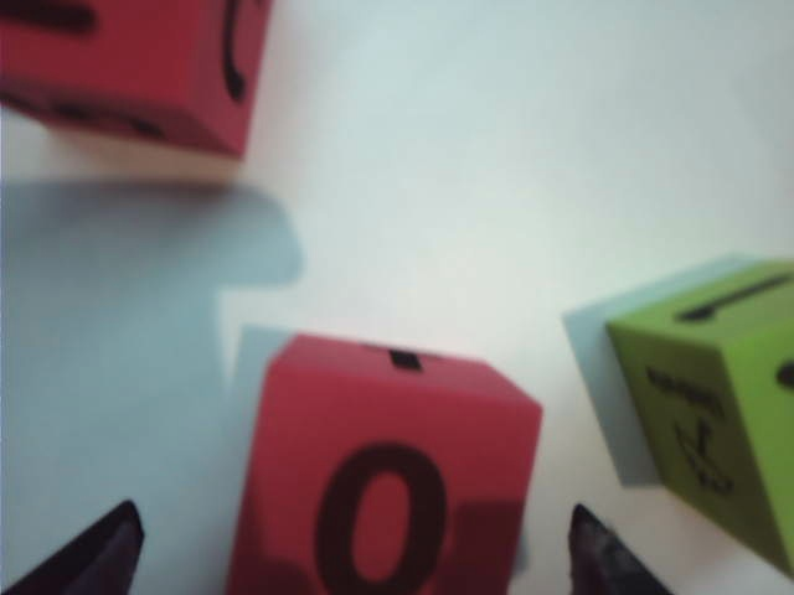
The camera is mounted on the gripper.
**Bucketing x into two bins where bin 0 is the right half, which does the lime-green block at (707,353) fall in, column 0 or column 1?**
column 0

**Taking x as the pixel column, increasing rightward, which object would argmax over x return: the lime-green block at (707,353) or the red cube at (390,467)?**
the lime-green block

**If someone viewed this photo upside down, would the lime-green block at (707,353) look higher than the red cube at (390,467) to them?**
no

